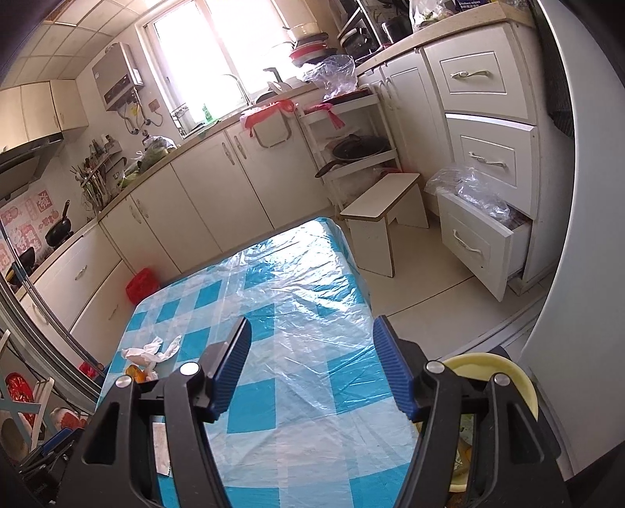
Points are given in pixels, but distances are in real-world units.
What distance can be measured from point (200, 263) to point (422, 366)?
5.169ft

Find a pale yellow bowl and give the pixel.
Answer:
(482,367)

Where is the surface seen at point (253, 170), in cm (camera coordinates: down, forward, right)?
(-48.6, 119.2, -31.6)

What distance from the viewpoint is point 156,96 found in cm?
121.2

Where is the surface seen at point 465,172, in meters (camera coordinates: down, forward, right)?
(-0.244, 0.527, 0.418)

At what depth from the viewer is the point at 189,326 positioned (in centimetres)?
34.2

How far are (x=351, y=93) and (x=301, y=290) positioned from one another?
92.6 cm

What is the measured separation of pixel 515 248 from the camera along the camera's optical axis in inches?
16.68

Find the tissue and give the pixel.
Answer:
(152, 352)

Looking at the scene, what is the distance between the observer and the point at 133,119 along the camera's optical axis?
1.238m

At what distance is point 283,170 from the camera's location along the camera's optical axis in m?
1.208

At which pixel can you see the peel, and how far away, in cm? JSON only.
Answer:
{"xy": [137, 373], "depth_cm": 23.5}

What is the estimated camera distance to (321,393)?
0.602 feet

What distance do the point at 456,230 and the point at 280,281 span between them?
56.3 centimetres

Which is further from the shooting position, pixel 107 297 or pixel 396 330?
pixel 107 297

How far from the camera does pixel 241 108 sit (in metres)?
1.364

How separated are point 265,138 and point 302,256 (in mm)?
891

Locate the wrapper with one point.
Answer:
(162,449)

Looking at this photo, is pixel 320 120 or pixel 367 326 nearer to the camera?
pixel 367 326

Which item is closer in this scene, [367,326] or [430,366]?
[430,366]

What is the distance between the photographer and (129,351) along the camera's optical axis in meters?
0.247
